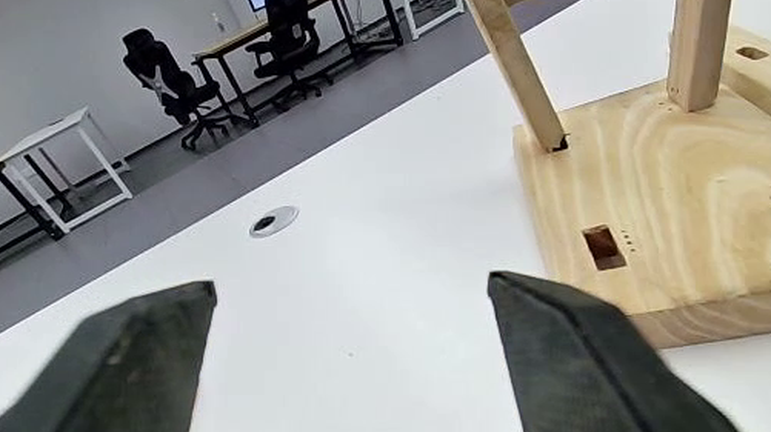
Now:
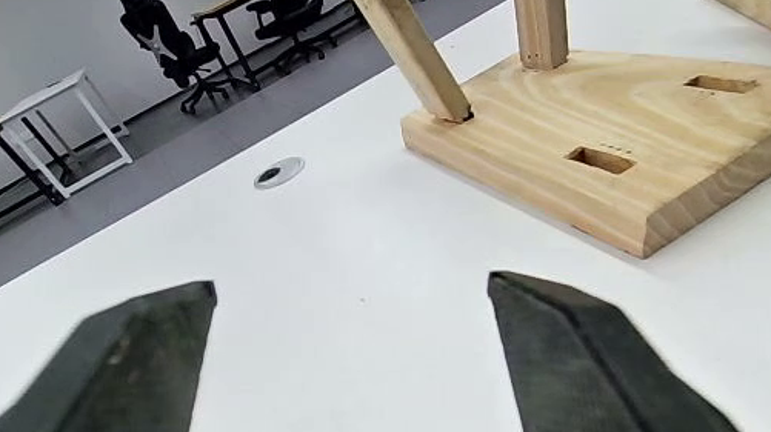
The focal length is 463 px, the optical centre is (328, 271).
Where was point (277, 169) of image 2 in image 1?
[272, 218]
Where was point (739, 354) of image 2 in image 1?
hidden
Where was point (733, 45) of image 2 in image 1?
hidden
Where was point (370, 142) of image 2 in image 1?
[363, 190]
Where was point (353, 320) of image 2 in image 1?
[347, 372]
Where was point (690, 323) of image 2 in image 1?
hidden
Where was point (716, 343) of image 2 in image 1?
hidden
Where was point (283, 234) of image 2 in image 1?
[280, 282]
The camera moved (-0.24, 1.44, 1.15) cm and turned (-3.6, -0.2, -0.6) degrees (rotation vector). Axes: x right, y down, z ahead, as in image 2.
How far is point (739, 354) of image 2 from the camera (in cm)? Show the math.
In image 1: hidden, so can't triangulate
Depth by eye ~ 16.9 cm
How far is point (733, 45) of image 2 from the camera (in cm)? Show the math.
In image 1: hidden, so can't triangulate
Depth by eye ~ 33.4 cm
